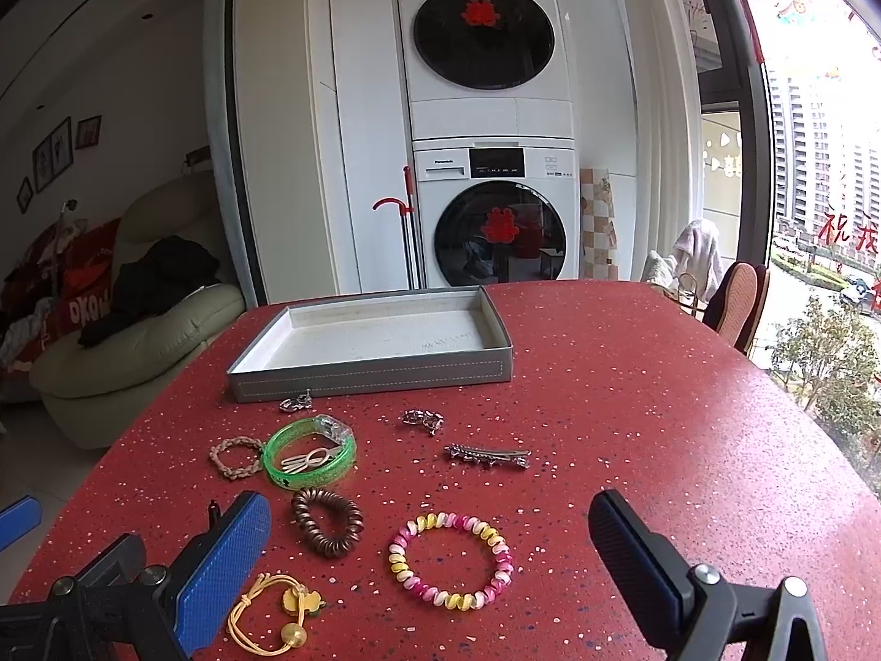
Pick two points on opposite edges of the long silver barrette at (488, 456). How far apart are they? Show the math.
Actual size ≈ 6.2 cm
Endpoints: (444, 452), (528, 460)
Size in pixels = √((528 − 444)² + (460 − 452)²) = 84 px
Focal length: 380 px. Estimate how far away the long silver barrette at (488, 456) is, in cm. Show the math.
Depth = focal length × actual size ÷ size in pixels = 380 × 6.2 ÷ 84 = 28.0 cm
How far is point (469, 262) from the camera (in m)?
1.36
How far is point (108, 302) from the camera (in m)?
1.06
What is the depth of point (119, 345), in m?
0.91
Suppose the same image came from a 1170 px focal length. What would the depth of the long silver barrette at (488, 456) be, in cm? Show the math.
Depth = focal length × actual size ÷ size in pixels = 1170 × 6.2 ÷ 84 = 86.4 cm
